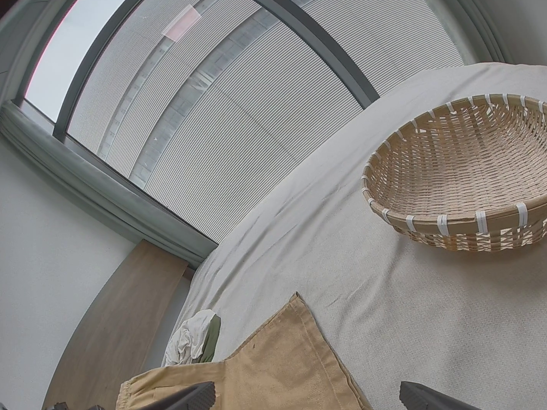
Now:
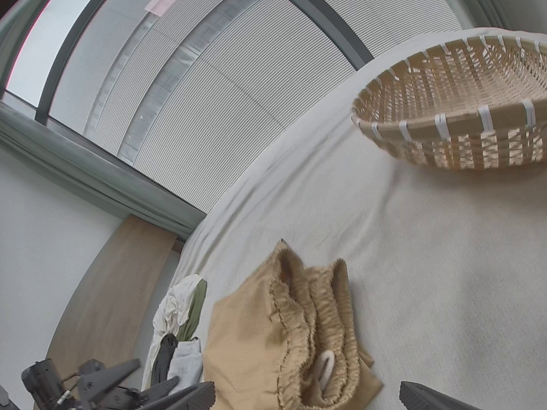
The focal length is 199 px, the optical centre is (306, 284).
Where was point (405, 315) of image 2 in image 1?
[402, 378]
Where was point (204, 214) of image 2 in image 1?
[215, 244]
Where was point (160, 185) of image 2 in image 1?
[174, 213]
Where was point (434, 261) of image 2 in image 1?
[428, 334]
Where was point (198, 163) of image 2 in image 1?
[211, 195]
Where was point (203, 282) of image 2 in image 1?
[217, 318]
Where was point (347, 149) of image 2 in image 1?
[356, 203]
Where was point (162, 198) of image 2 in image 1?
[175, 226]
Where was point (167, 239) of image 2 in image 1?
[179, 266]
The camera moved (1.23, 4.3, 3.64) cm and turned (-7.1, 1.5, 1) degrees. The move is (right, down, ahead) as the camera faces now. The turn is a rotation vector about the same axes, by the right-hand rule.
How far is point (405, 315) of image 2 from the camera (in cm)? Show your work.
In image 1: (402, 378)
Lens distortion: too large to triangulate
Depth by eye ≈ 14.6 cm
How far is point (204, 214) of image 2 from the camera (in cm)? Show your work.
In image 1: (215, 244)
Lens distortion: too large to triangulate
Depth by eye ≈ 124.3 cm
